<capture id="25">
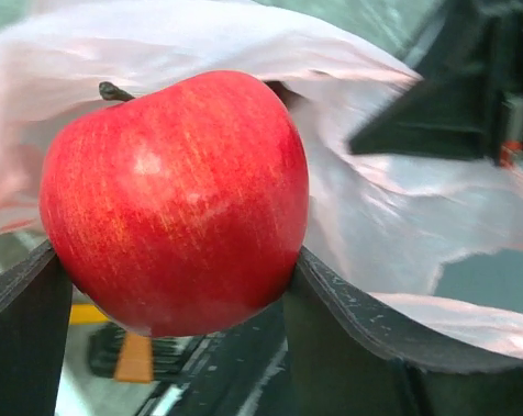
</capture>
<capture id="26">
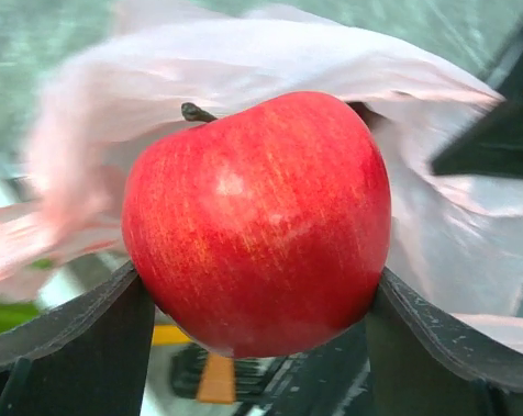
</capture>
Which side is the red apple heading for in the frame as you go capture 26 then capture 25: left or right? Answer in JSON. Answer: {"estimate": "left"}
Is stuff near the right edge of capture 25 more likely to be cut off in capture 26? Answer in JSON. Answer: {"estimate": "yes"}
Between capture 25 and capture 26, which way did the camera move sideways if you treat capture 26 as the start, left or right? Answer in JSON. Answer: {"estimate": "right"}
